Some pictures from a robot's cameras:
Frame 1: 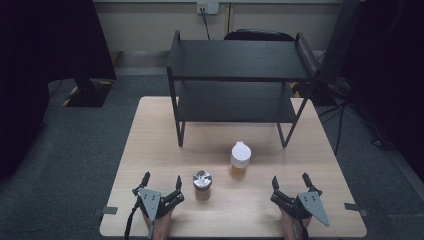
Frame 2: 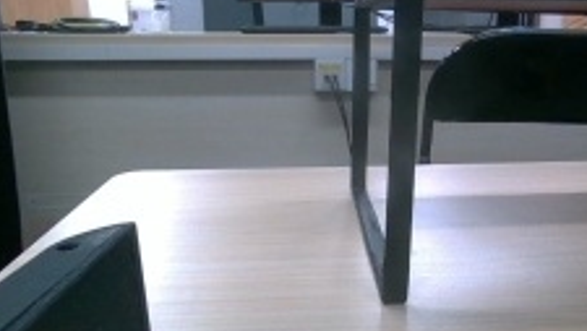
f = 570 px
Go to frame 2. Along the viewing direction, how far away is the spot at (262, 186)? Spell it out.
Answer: Five hundred eighty-three millimetres
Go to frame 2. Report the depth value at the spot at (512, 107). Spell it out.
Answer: Nine hundred forty-five millimetres
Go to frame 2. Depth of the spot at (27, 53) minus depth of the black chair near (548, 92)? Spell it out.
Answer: Five hundred sixty-eight millimetres
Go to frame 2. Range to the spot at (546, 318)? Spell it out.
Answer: Two hundred eighty-four millimetres
